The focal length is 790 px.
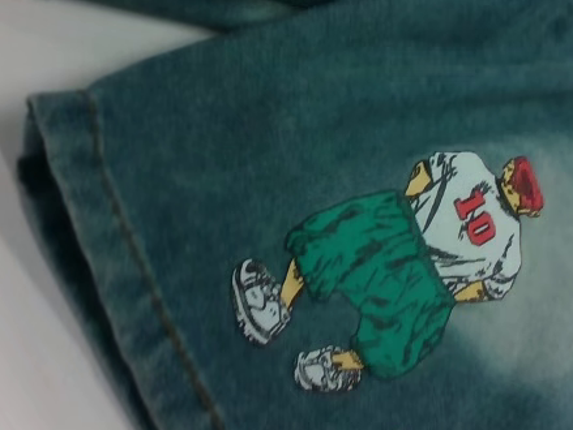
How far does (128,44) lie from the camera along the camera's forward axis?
255 millimetres

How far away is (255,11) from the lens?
279 mm

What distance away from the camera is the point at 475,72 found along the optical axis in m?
0.333

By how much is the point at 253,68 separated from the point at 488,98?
119 mm

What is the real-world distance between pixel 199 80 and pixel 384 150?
78 mm

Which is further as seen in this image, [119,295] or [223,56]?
[223,56]

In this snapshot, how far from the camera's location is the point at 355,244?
27.3 centimetres

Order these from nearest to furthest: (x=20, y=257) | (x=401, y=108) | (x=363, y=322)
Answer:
(x=20, y=257) → (x=363, y=322) → (x=401, y=108)

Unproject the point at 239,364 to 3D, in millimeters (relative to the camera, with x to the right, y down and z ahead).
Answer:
(-14, 43, 232)

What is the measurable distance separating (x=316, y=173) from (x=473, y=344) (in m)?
0.085

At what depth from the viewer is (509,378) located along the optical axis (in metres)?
0.292

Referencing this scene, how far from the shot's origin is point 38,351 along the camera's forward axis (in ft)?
0.673

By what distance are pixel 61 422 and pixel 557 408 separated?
18.6 centimetres

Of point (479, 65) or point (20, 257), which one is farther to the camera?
point (479, 65)

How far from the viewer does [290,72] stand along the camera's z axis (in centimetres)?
28.3

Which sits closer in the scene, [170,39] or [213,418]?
[213,418]

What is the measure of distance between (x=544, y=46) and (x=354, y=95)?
12.5 cm

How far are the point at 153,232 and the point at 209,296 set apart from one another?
0.025 m

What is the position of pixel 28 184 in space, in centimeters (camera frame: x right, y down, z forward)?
(-7.0, -0.8, 21.9)

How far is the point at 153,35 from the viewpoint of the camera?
0.860ft

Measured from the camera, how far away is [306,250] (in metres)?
0.260

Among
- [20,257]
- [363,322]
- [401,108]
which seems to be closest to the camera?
[20,257]

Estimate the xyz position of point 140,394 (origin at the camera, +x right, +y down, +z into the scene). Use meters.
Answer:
(-0.039, 0.048, 0.215)
